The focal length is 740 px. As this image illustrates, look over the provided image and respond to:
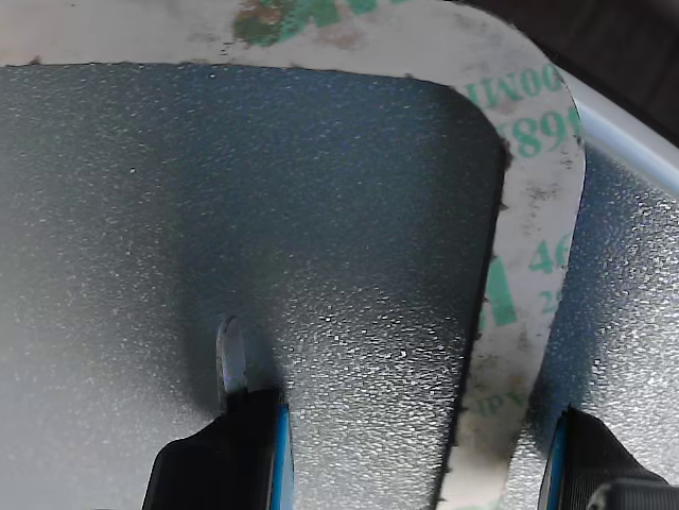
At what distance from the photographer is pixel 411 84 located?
0.304 feet

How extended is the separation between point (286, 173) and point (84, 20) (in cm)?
3.7

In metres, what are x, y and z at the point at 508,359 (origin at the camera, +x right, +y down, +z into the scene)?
(0.024, 0.013, 0.110)

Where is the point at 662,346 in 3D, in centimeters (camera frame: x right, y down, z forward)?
(5.2, 1.3, 11.1)

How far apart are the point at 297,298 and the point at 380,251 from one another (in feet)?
0.050

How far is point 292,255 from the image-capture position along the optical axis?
0.355 feet

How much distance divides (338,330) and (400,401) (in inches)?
0.67

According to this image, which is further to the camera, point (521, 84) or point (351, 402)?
point (351, 402)

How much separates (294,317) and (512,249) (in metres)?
0.035

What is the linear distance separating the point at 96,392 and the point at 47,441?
22mm

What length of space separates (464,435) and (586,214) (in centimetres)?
4.2

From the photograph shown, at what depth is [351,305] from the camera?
0.366ft

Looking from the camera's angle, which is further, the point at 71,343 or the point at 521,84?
the point at 71,343

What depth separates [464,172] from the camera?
98 mm

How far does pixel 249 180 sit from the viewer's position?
103 millimetres

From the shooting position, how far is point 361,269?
0.108m

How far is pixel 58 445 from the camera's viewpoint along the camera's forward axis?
5.35 inches

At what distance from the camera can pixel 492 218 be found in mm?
101

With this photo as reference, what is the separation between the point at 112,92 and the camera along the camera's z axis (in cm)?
9.7

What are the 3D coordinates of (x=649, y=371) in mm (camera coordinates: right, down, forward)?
(51, 17, 114)
